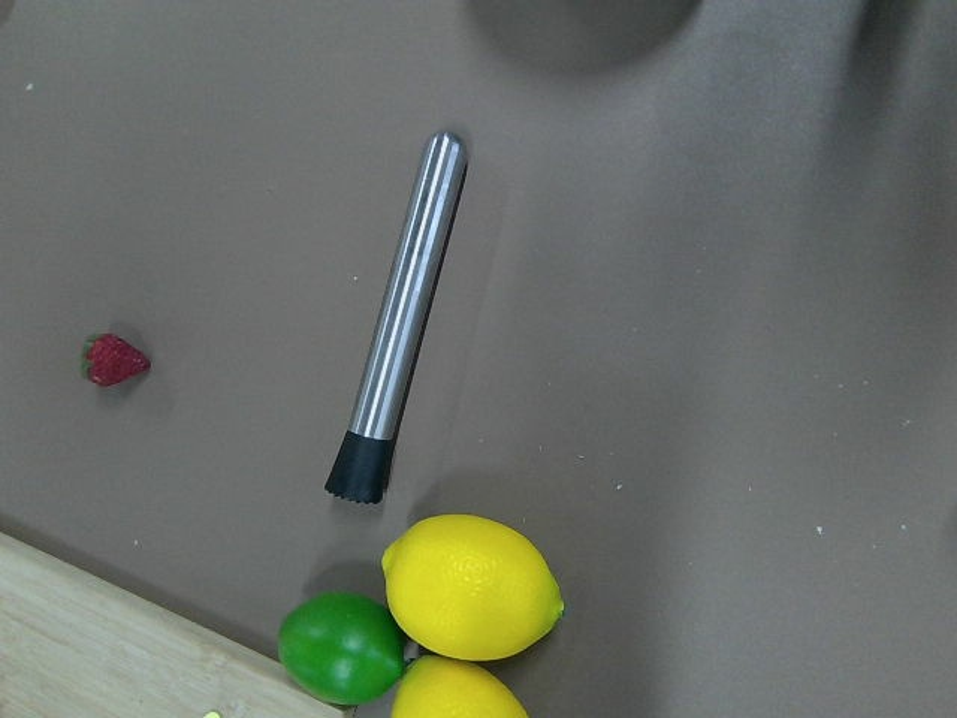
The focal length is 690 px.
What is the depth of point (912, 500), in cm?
32.8
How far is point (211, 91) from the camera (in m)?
0.436
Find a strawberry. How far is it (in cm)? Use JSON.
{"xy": [111, 359], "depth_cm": 41.6}
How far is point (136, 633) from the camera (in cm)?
41.3
